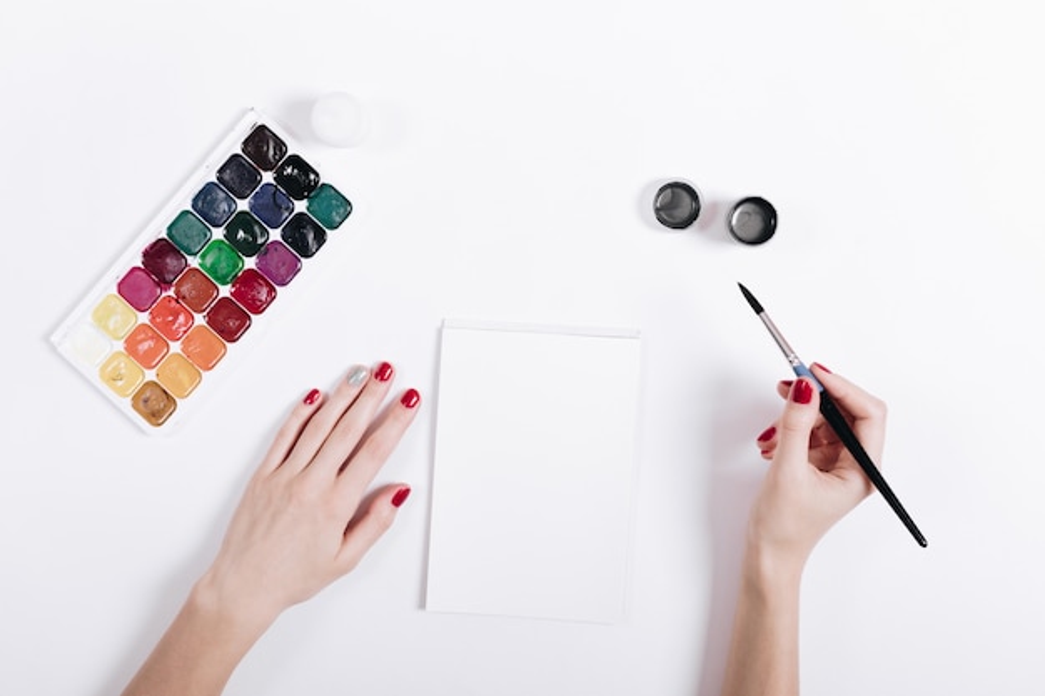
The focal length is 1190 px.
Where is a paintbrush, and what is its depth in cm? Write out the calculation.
Location: (838, 423)
Endpoints: (738, 282), (925, 546)
Size in the image = √((925 - 738)² + (546 - 282)²) = 324 px
True size ≈ 18.9 cm
Depth = focal length · true size / size in the image = 1190 · 18.9 / 324 = 69.4 cm
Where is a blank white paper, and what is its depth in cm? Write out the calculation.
Location: (533, 473)
Endpoints: (526, 616), (543, 329)
Size in the image = √((543 - 526)² + (616 - 329)²) = 288 px
True size ≈ 17.9 cm
Depth = focal length · true size / size in the image = 1190 · 17.9 / 288 = 74.0 cm
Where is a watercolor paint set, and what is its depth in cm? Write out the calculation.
Location: (202, 274)
Endpoints: (106, 394), (302, 154)
Size in the image = √((302 - 106)² + (394 - 154)²) = 310 px
True size ≈ 19.3 cm
Depth = focal length · true size / size in the image = 1190 · 19.3 / 310 = 74.1 cm
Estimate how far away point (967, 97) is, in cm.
73.1
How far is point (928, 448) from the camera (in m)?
0.742
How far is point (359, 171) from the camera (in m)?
0.742
